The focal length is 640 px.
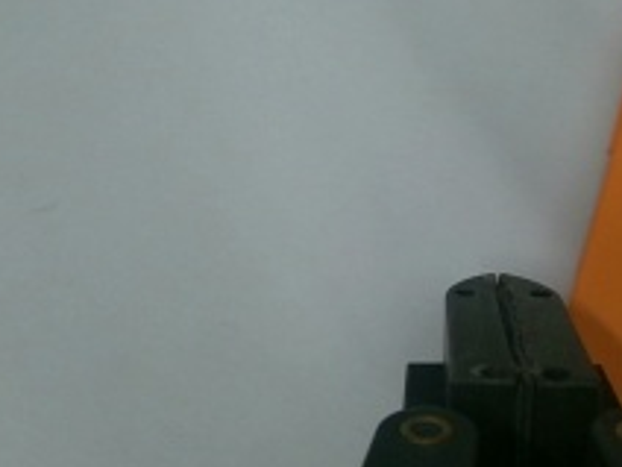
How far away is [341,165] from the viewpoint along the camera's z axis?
0.432ft

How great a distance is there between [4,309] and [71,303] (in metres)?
0.01

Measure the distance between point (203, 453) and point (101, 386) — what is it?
0.03 metres

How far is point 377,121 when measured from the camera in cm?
13.2

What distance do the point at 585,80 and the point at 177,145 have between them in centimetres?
8.5

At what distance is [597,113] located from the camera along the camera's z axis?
11.9cm

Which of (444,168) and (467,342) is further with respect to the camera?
(444,168)

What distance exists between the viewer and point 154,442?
0.13 m

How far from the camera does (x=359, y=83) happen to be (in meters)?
0.14

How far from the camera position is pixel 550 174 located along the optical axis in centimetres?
11.8

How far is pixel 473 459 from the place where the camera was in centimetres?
6.1

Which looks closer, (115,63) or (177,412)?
(177,412)

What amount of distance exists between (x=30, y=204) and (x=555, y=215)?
0.11 m

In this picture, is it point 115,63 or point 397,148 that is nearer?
point 397,148

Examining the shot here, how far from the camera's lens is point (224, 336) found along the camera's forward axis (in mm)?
129

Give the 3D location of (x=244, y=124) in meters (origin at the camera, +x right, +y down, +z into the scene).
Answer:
(-0.013, -0.023, 0.141)

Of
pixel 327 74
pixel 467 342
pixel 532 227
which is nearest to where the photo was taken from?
pixel 467 342

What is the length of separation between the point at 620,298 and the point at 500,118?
5.0 cm

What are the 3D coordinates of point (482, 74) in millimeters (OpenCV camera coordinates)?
(35, -32, 128)

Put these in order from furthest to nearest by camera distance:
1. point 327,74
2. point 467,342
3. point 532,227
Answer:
point 327,74
point 532,227
point 467,342

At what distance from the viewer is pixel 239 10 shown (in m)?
0.15

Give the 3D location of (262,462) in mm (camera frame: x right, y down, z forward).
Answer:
(-9, 43, 120)

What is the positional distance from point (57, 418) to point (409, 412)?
89 millimetres
